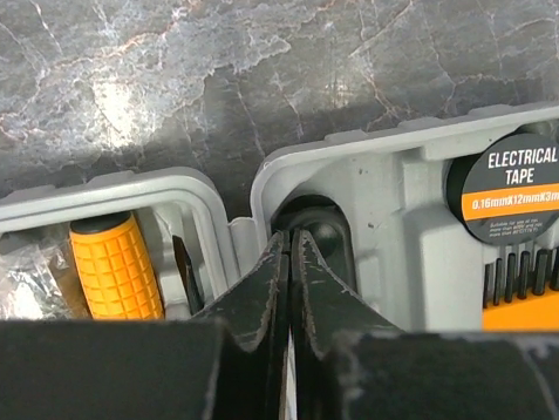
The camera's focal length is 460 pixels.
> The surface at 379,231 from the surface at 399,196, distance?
They're about 15 millimeters apart.
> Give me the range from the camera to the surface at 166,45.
144 millimeters, roughly.
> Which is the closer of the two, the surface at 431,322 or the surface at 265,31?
I'd say the surface at 265,31.
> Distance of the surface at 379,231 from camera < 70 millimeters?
No.
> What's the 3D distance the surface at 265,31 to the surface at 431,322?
Estimated: 122 millimeters.
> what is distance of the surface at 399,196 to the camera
Approximately 165 millimeters.
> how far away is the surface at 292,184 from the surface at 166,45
Just about 61 millimeters.
